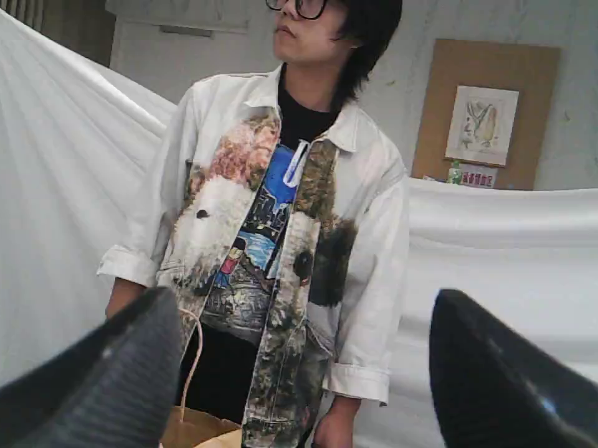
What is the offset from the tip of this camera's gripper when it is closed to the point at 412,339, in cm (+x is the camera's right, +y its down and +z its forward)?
(22.1, 20.3, 100.0)

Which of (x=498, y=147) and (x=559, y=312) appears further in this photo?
(x=498, y=147)

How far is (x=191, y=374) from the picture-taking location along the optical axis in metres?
0.75

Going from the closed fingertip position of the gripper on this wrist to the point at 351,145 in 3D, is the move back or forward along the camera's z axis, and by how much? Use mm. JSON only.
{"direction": "forward", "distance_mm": 624}

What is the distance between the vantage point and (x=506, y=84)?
8.439 ft

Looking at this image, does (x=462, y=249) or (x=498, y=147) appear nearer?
(x=462, y=249)

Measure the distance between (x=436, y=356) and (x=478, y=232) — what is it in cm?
98.5

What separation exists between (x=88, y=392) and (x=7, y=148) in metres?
1.16

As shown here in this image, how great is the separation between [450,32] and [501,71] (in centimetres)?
30.3

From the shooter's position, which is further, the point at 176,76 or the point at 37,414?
the point at 176,76

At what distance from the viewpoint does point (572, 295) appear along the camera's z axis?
3.335ft

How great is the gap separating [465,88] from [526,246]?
5.851 ft

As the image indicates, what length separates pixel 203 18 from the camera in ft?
10.82

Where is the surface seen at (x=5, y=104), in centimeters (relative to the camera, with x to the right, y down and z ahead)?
(-56.1, -23.0, 108.8)

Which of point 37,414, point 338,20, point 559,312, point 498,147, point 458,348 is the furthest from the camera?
point 498,147

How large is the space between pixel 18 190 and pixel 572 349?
1.07 metres

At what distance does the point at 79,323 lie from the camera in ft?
3.67

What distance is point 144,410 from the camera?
0.10m

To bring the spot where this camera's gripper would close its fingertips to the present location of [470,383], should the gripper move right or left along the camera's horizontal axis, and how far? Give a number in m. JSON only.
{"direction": "right", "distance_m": 0.028}

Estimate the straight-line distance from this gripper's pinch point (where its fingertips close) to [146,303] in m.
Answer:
0.03

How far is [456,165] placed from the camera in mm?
2693

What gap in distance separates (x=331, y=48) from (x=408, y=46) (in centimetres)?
219.7

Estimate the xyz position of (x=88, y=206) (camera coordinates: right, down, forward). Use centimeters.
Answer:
(-40.7, -3.4, 110.2)

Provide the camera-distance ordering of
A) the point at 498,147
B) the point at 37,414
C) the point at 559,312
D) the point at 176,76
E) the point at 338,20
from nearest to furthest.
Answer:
the point at 37,414 < the point at 338,20 < the point at 559,312 < the point at 498,147 < the point at 176,76

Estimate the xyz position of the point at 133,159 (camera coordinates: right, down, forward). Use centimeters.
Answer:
(-31.8, -12.4, 108.9)

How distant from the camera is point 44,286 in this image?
3.667ft

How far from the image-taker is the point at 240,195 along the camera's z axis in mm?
724
